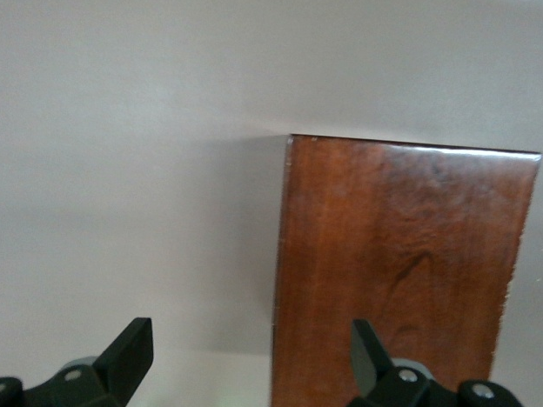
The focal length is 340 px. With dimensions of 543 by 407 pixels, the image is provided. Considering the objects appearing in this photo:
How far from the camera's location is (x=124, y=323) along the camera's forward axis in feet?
2.06

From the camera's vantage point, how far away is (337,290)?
1.238 feet

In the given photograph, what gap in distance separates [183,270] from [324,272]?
320mm

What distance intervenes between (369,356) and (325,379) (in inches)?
12.70

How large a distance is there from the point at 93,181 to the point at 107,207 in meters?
0.05

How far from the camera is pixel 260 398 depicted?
650 millimetres

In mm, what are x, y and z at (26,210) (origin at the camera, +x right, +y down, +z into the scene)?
(-433, 12, 591)

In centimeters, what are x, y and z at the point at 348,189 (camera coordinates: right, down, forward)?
(8.1, -1.5, 35.5)

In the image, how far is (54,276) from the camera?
2.013 feet

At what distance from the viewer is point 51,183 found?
0.58 metres

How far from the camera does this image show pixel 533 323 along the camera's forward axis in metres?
0.60

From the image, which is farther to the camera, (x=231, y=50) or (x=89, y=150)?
(x=89, y=150)

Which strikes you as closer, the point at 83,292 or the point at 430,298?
the point at 430,298

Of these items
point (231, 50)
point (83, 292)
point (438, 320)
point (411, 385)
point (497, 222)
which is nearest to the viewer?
point (411, 385)

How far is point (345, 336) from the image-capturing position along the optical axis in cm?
38.8

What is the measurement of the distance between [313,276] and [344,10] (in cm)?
40.8

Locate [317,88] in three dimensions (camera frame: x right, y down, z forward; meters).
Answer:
(0.073, -0.183, 0.539)

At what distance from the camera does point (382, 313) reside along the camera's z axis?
381mm

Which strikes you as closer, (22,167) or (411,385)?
(411,385)

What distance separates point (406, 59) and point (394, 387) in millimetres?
541

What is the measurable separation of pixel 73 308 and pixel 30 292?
3.27 inches

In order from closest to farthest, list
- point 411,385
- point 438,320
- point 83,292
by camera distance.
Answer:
point 411,385
point 438,320
point 83,292

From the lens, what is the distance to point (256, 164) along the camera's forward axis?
565mm
